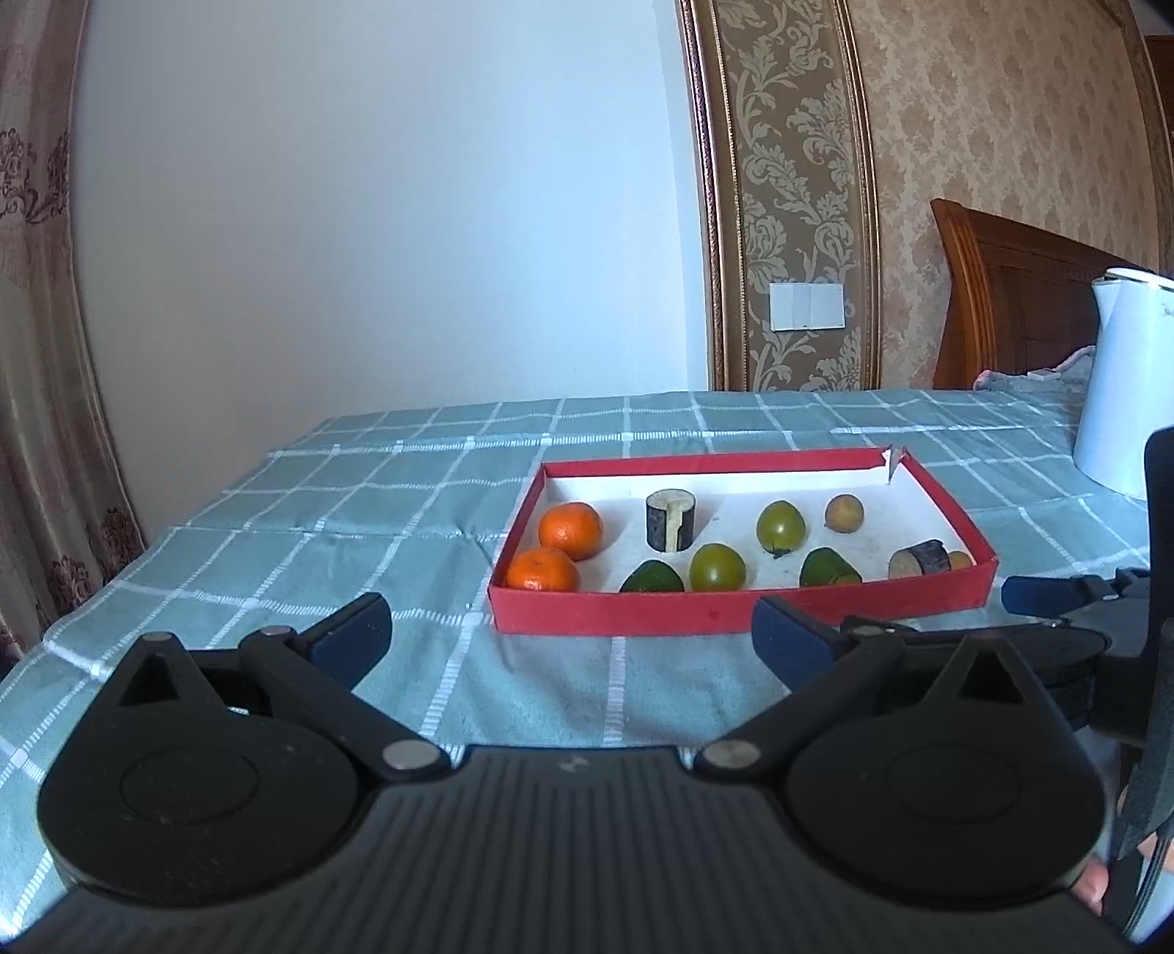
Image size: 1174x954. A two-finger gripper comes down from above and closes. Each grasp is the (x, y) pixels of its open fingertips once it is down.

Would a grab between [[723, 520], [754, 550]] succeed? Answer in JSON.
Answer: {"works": false, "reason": "slips"}

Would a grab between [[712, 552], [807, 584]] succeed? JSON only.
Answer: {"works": false, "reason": "misses"}

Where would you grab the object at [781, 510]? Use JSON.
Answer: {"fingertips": [[740, 538], [818, 545]]}

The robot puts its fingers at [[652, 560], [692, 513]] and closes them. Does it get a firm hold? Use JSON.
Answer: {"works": true}

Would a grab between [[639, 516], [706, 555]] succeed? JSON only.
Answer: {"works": true}

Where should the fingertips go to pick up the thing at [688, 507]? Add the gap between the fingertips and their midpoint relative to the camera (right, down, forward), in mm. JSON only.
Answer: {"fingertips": [[633, 534], [709, 534]], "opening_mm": 54, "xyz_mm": [70, 49, 380]}

